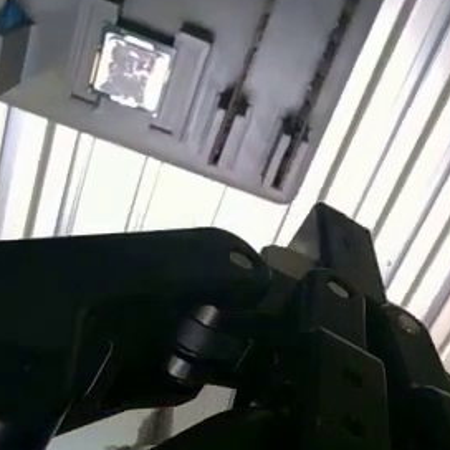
**Find the depth of the square silver processor. No need to be exact. Answer in a sentence.**
It's roughly 0.33 meters from the lens.

**Can you estimate how wide the square silver processor actually is? No need to be exact. Tell me briefly.**
0.04 meters wide.

